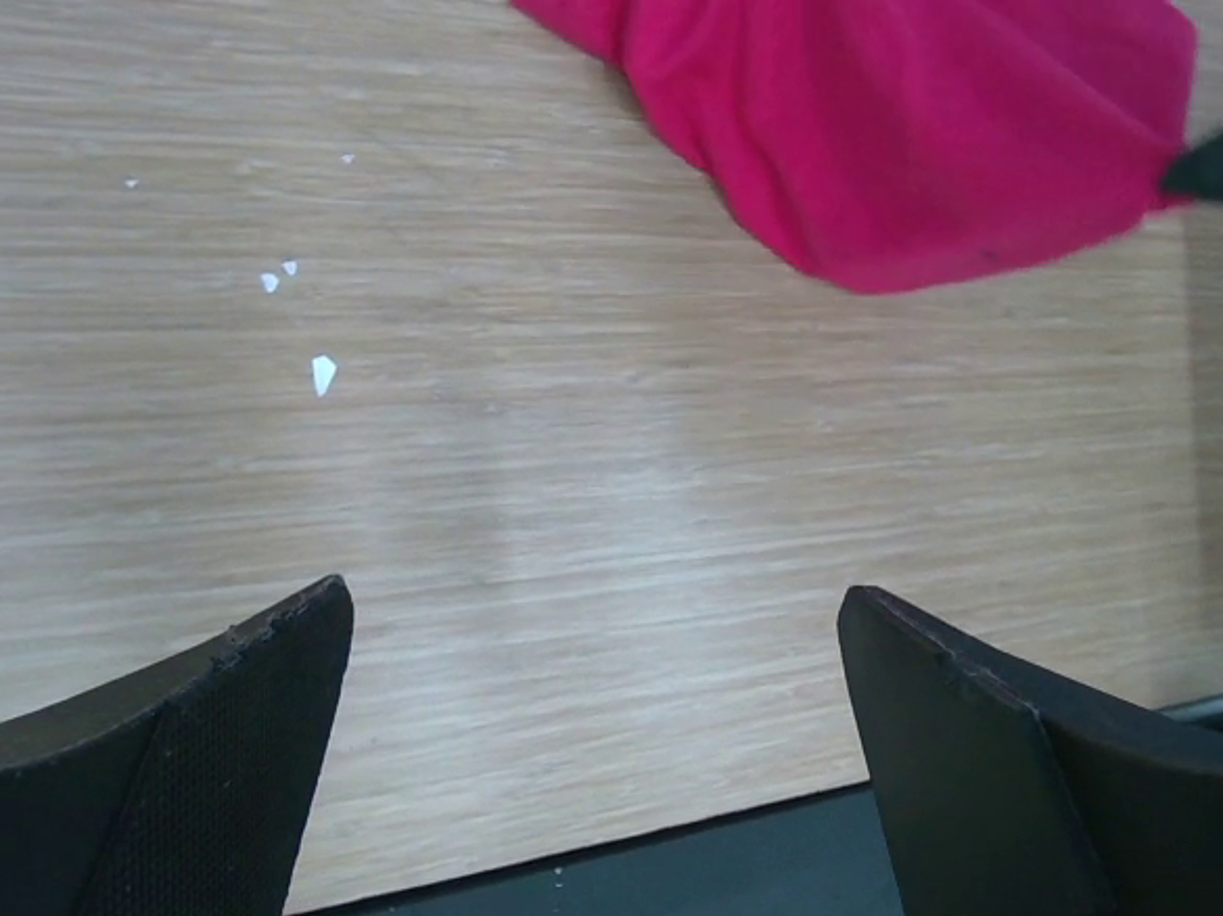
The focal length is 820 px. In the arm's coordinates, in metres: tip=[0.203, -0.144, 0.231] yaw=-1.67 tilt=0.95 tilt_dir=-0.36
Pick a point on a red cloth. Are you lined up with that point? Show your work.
Red cloth: pixel (904, 145)
Where the gripper would land, going straight down: (432, 562)
Error right in the picture ≈ 0.166 m
Error up in the picture ≈ 0.165 m
Picture right, in the arm's axes = (cos(yaw), sin(yaw)) = (cos(-1.67), sin(-1.67)) = (-0.099, -0.995)
Picture up, in the arm's axes = (-sin(yaw), cos(yaw)) = (0.995, -0.099)
Move = error right * picture right + error up * picture up = 0.166 * (-0.099, -0.995) + 0.165 * (0.995, -0.099) = (0.148, -0.182) m
Target = tip + move = (0.203, -0.144) + (0.148, -0.182) = (0.351, -0.326) m
Length of the move = sqrt(0.148^2 + (-0.182)^2) = 0.235 m
Lined up (within 0.02 m)? 0.235 >= 0.02, so no
